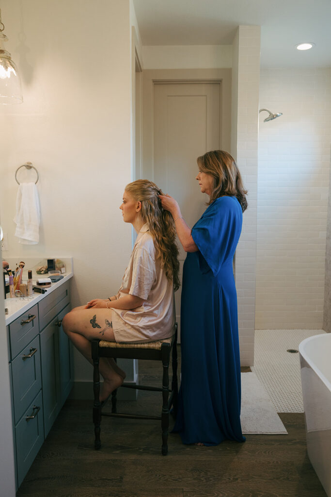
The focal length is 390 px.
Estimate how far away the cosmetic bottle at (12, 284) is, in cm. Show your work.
Opposite edges: (11, 271), (12, 297)
Real size ≈ 13.1 cm
Size in the image = √((12 − 11)² + (297 − 271)²) = 26 px
Depth = focal length × real size / size in the image = 390 × 13.1 / 26 = 196.5 cm
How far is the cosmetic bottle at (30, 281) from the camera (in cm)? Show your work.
Opposite edges: (29, 270), (30, 296)
Real size ≈ 13.0 cm
Size in the image = √((30 − 29)² + (296 − 270)²) = 26 px
Depth = focal length × real size / size in the image = 390 × 13.0 / 26 = 195.0 cm
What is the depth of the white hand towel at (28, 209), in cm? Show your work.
Opposite edges: (27, 183), (27, 244)
Real size ≈ 38.5 cm
Size in the image = 244 − 183 = 61 px
Depth = focal length × real size / size in the image = 390 × 38.5 / 61 = 246.1 cm
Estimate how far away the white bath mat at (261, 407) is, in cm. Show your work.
Opposite edges: (253, 372), (253, 434)
Real size ≈ 39.6 cm
Size in the image = 434 − 372 = 62 px
Depth = focal length × real size / size in the image = 390 × 39.6 / 62 = 249.1 cm
